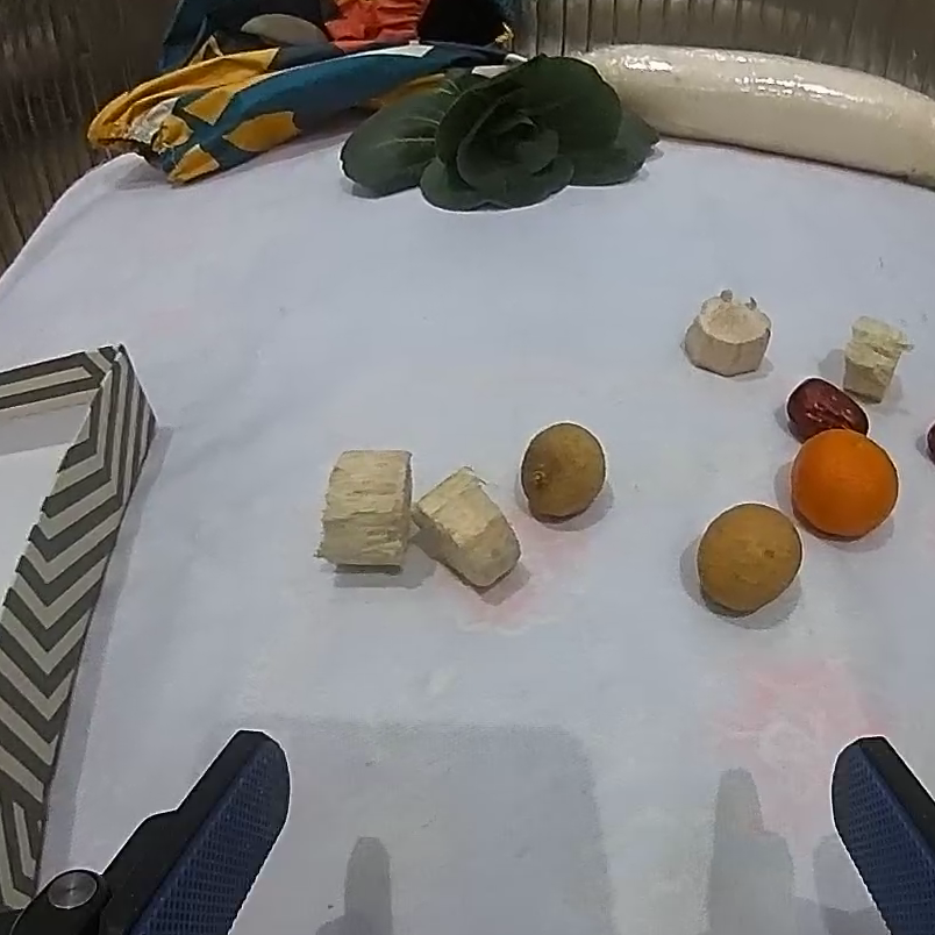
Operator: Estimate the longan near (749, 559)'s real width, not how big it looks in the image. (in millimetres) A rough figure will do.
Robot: 30 millimetres or so.
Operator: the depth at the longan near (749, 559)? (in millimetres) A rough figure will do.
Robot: The depth is 170 millimetres.
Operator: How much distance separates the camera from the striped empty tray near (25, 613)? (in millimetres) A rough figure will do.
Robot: Roughly 141 millimetres.
